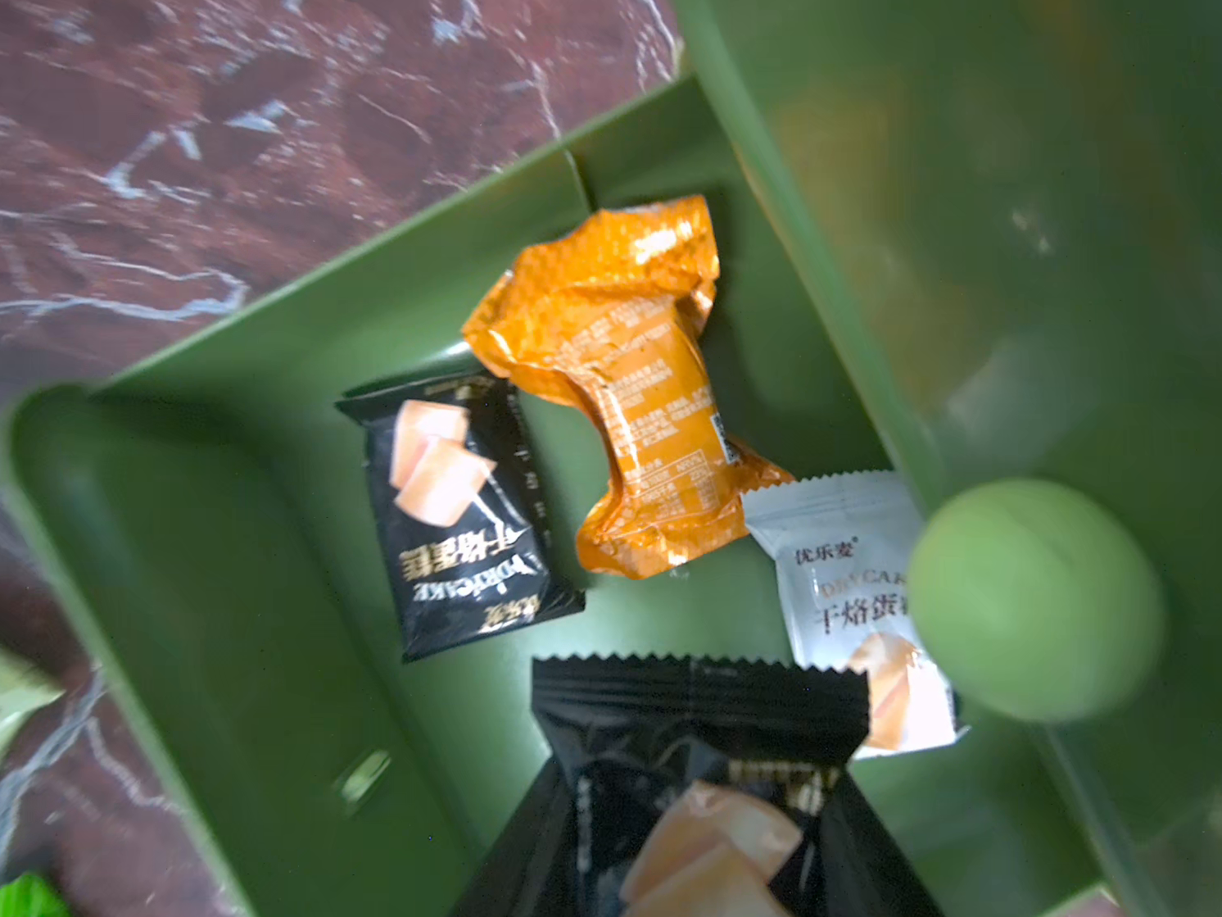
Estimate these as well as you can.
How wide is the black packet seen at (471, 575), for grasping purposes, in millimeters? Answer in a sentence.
The black packet seen at (471, 575) is approximately 46 millimeters in width.

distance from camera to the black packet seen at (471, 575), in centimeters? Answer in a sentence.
The distance between the lens and the black packet seen at (471, 575) is 15.3 centimeters.

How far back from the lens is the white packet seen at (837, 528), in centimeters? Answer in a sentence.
The camera sees the white packet seen at (837, 528) at a depth of 14.4 centimeters.

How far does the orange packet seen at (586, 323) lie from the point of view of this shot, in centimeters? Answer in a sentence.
From the lens, the orange packet seen at (586, 323) is about 14.4 centimeters away.

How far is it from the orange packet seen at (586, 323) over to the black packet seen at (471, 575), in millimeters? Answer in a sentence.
The Euclidean distance from the orange packet seen at (586, 323) to the black packet seen at (471, 575) measures 72 millimeters.

